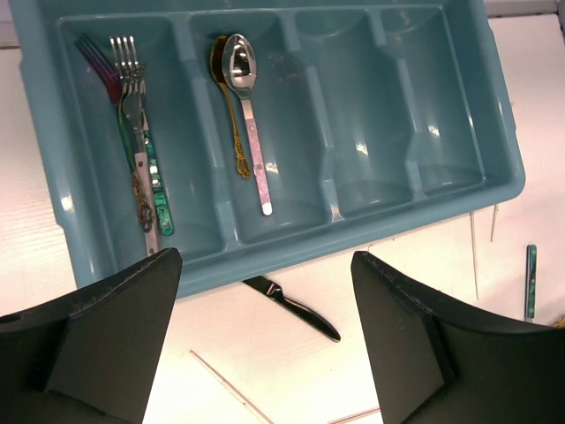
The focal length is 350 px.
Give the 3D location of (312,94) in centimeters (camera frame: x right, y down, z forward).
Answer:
(3.6, -13.0, 36.5)

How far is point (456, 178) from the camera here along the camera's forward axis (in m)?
0.48

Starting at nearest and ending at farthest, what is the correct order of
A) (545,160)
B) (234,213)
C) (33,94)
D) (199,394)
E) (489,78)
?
(33,94), (234,213), (199,394), (489,78), (545,160)

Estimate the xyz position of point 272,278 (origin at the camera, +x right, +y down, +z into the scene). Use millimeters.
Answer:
(-8, 74, 416)

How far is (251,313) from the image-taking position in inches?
15.93

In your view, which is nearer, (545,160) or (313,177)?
(313,177)

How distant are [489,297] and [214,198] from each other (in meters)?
0.44

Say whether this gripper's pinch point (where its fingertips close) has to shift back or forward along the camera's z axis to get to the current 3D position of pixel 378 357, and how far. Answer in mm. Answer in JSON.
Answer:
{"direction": "back", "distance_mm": 35}

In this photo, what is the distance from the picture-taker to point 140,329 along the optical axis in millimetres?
108

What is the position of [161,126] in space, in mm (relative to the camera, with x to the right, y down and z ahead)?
(-128, -99, 377)

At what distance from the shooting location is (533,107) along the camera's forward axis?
0.58m

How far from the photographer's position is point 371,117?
17.51 inches

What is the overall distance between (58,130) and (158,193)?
115 millimetres

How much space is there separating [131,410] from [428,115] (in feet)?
1.63

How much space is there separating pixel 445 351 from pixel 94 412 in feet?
0.27

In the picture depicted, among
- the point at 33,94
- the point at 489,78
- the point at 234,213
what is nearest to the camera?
the point at 33,94

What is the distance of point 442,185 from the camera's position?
1.599 feet

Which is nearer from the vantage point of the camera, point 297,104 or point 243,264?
point 243,264

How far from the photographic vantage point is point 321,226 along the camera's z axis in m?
0.38

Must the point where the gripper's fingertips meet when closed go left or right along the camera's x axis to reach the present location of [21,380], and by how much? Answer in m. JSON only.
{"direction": "left", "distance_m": 0.040}

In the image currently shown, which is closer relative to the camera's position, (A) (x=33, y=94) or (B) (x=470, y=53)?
(A) (x=33, y=94)

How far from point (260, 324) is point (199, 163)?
0.20 m

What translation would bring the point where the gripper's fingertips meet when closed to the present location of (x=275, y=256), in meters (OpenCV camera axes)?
(0.002, 0.020, 0.174)

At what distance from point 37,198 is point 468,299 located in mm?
566

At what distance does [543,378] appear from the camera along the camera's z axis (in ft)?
0.16

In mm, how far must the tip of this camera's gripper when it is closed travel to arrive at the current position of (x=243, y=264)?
168

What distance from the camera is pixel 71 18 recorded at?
0.31 meters
